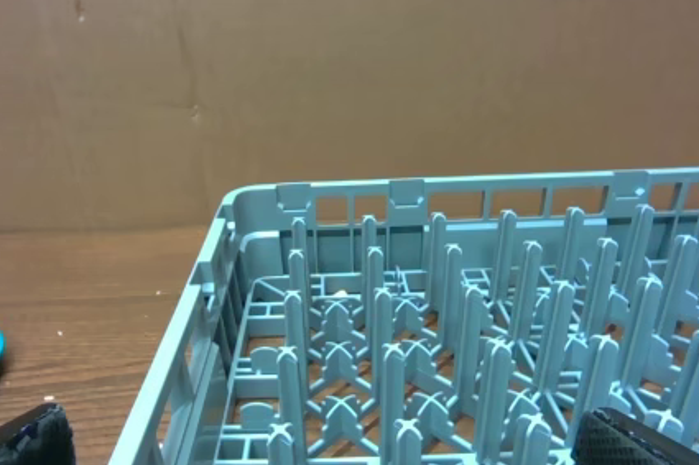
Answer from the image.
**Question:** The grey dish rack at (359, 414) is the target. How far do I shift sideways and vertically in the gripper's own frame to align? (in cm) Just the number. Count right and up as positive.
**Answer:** +2, -17

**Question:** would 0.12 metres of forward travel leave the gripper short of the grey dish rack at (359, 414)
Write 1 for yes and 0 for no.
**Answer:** 1

